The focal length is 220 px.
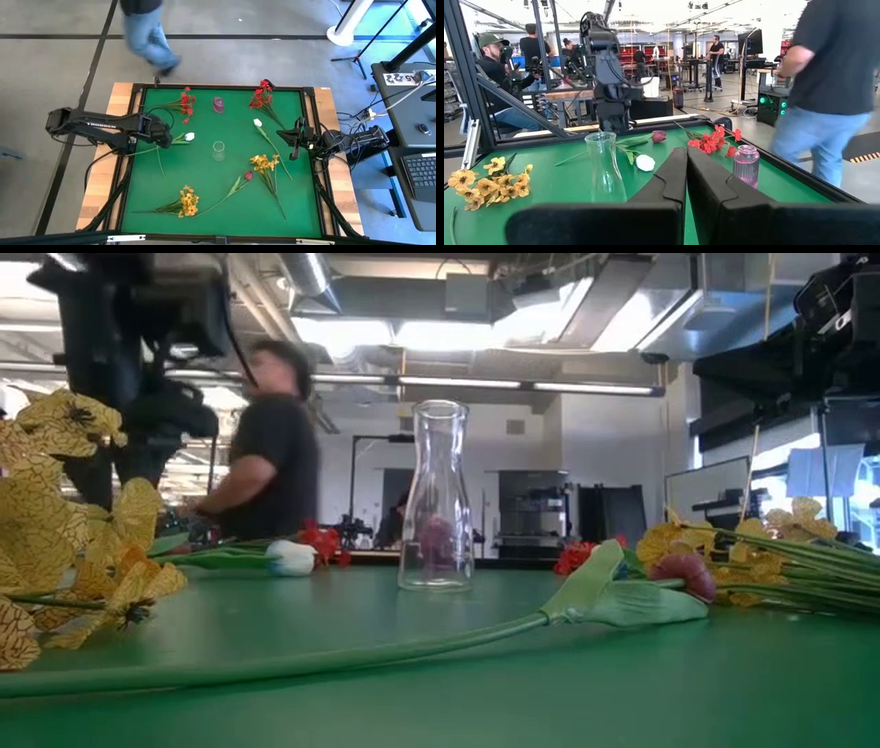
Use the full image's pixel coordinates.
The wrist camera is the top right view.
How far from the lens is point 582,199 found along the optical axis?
0.421 m

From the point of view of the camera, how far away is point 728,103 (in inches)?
184.27

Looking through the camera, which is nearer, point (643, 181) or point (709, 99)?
point (643, 181)

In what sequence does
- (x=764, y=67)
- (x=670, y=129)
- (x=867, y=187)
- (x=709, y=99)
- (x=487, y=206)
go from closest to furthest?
1. (x=487, y=206)
2. (x=670, y=129)
3. (x=867, y=187)
4. (x=764, y=67)
5. (x=709, y=99)

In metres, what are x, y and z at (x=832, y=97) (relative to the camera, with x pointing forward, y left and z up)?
(0.896, -0.699, 0.098)

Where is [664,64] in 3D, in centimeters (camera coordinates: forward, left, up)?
(533.0, -5.9, 138.8)

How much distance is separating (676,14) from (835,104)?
4.845 meters

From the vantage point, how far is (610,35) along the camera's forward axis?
0.562 m

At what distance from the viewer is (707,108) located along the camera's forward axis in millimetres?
4407

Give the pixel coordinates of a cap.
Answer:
(491, 39)

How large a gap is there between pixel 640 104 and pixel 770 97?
200.9 cm

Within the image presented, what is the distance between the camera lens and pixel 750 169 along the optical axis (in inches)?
16.15

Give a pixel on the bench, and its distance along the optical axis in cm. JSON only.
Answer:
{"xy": [767, 70], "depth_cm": 346.8}

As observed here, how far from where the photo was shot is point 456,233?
350 millimetres

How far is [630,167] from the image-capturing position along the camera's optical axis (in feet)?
1.775

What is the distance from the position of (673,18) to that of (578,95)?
13.068 ft

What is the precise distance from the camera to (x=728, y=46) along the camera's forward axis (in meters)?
5.374

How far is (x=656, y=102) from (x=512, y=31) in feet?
12.696

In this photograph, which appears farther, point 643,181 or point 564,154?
point 564,154
